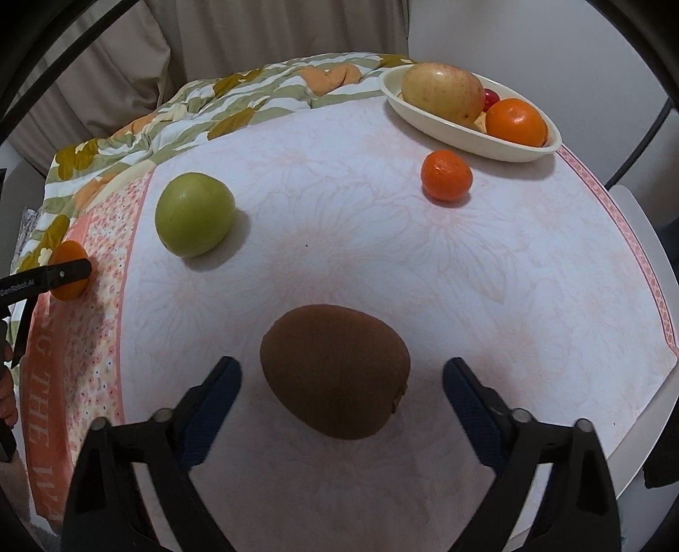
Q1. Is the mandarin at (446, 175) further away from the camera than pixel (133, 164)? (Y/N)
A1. N

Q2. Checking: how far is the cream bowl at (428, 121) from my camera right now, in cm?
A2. about 16.1cm

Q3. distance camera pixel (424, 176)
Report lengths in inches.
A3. about 6.0in

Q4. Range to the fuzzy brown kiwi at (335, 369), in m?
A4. about 0.089m

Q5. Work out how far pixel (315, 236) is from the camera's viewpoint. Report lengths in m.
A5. about 0.157m

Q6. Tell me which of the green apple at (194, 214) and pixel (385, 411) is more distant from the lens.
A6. the green apple at (194, 214)

